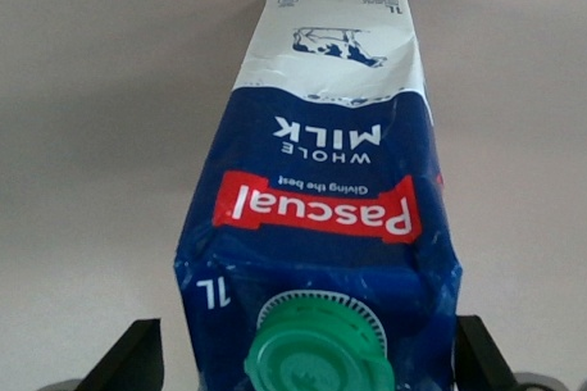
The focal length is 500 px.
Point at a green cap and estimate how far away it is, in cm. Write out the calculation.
Position in the image: (317, 366)
Opposite edges: (252, 344), (393, 382)
Apparent size = sqrt((393 - 252)^2 + (382 - 344)^2) = 146 px
Physical size: about 3.2 cm
Distance = focal length * physical size / apparent size = 500 * 3.2 / 146 = 11.0 cm
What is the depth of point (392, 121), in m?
0.158
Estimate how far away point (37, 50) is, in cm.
27.9
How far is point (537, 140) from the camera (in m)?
0.316
